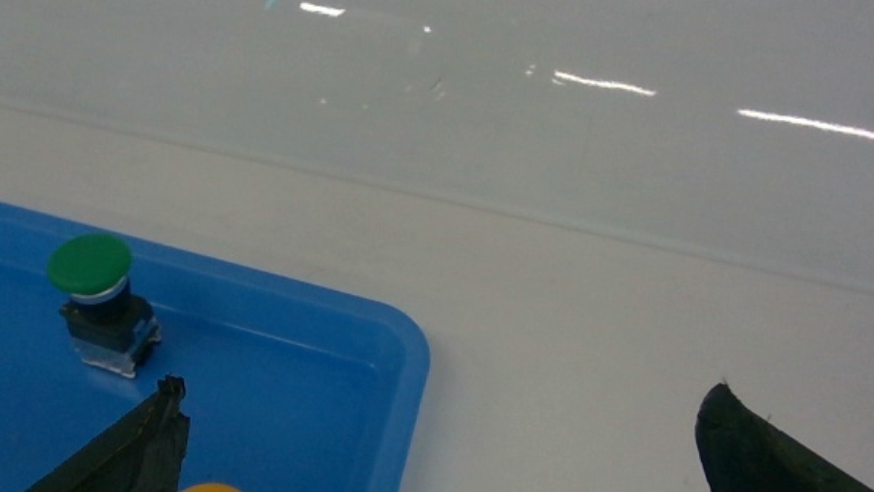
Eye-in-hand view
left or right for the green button left
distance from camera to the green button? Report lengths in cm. approximately 29.2 centimetres
